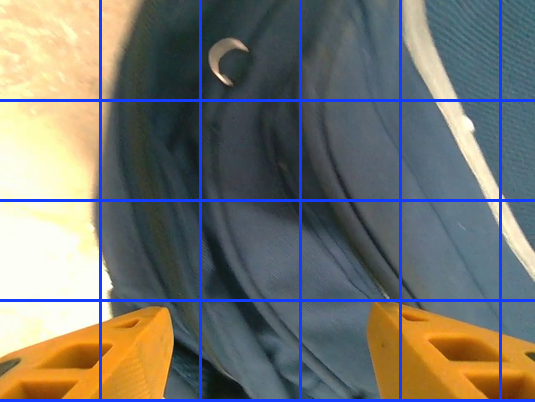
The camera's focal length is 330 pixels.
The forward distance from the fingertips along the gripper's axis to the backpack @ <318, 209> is five centimetres.
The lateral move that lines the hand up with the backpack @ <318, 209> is two centimetres right.
